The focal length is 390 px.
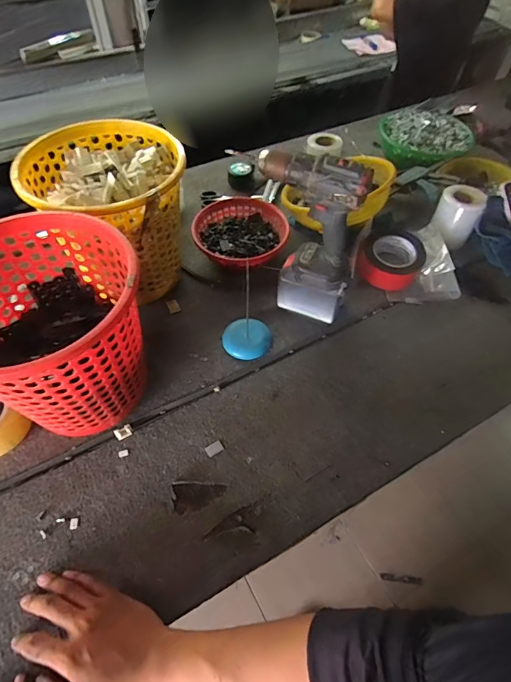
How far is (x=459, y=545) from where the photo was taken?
5.287ft

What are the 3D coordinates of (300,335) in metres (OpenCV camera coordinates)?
(0.084, -0.010, 0.724)

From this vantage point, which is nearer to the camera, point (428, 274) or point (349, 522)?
point (428, 274)

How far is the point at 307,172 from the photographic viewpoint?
522mm

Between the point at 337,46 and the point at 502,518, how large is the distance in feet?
6.70

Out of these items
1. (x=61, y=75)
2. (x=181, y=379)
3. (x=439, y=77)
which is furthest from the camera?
(x=61, y=75)

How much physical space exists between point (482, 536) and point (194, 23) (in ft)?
7.41

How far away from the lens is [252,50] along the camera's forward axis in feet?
4.65

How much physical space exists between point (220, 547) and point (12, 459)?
1.084 ft

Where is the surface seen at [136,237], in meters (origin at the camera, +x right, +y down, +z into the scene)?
(-0.181, -0.157, 0.593)

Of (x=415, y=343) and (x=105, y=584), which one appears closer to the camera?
(x=105, y=584)

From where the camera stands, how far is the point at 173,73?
4.899 ft

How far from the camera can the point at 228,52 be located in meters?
1.44

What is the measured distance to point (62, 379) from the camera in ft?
1.42

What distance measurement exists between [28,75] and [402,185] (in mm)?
1353

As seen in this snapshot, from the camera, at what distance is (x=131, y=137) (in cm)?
67.8

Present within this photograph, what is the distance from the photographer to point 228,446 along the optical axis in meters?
0.60

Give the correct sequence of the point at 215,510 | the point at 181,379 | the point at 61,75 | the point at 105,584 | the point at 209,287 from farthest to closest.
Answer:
the point at 61,75 → the point at 209,287 → the point at 181,379 → the point at 215,510 → the point at 105,584

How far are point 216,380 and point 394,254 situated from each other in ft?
1.50

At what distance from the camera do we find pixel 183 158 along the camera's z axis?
60.3 centimetres

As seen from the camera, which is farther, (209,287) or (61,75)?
(61,75)

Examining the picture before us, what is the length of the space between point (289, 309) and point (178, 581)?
46.2cm

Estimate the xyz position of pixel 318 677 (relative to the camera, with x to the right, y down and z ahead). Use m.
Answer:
(0.057, 0.302, 0.351)
